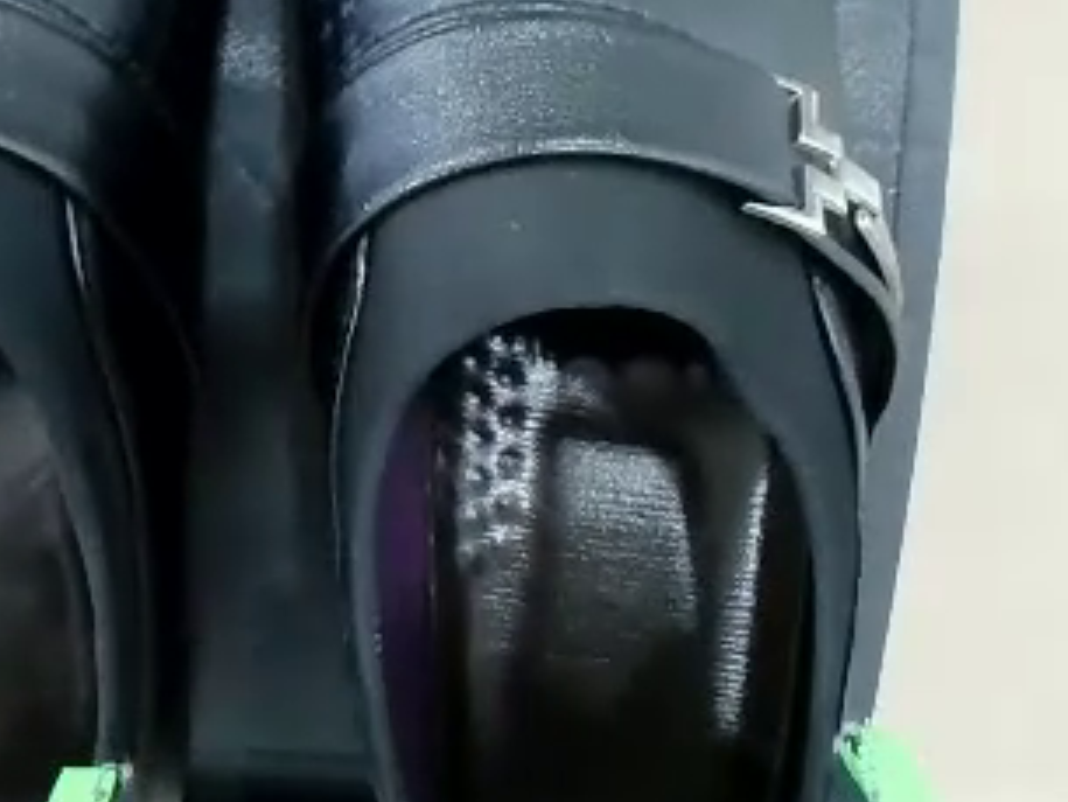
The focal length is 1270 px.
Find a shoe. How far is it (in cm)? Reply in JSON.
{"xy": [607, 285], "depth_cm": 13.8}
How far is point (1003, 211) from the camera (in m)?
0.32
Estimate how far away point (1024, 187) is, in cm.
32.0
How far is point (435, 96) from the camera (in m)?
0.15
